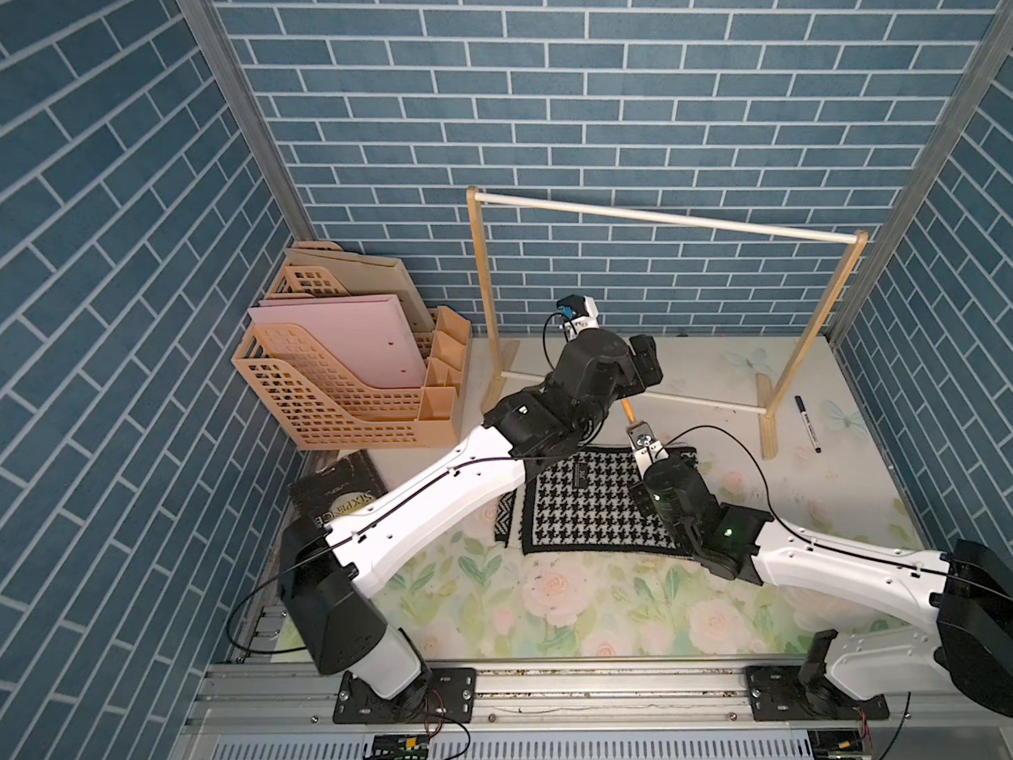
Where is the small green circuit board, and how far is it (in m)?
(385, 746), 0.733 m
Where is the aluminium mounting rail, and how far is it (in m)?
(594, 723), 0.740 m
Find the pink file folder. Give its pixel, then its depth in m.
(367, 341), 0.929 m
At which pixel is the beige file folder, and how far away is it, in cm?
(364, 275), 96.6 cm
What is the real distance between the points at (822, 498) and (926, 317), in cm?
39.4
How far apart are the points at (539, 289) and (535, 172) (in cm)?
28.3
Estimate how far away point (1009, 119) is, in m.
0.78
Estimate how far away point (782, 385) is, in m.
0.99
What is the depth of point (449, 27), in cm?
77.3
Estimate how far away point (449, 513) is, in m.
0.47
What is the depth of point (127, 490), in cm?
63.3
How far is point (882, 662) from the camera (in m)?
0.56
